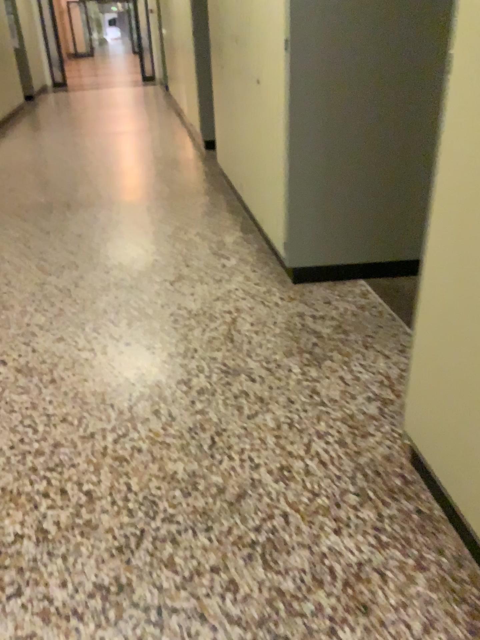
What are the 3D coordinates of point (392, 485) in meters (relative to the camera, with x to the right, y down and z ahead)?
(0.47, 0.52, 1.63)

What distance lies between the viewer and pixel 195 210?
4109mm

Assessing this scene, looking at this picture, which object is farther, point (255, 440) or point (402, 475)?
point (255, 440)

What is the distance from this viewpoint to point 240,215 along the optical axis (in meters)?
3.91

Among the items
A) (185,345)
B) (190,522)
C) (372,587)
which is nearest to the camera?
(372,587)

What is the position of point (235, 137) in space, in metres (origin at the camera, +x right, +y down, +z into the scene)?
(-0.03, -1.25, 3.81)

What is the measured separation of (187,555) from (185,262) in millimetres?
2025

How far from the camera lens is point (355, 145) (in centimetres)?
254

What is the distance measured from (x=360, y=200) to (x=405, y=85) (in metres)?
0.55

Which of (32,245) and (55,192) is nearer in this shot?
(32,245)

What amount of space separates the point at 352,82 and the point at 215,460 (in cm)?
175

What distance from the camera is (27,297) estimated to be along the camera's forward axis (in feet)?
9.61

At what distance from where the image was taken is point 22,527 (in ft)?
5.18

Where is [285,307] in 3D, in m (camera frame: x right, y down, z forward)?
(0.23, -0.03, 2.67)

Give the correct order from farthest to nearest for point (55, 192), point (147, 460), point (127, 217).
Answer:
point (55, 192)
point (127, 217)
point (147, 460)

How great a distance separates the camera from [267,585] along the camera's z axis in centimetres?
137

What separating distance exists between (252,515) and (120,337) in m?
1.20

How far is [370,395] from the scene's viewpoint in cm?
203

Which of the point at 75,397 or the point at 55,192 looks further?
the point at 55,192

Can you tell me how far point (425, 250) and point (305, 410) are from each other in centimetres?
83

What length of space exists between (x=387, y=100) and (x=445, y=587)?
6.56ft

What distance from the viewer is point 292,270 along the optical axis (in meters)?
2.84

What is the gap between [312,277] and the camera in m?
2.88
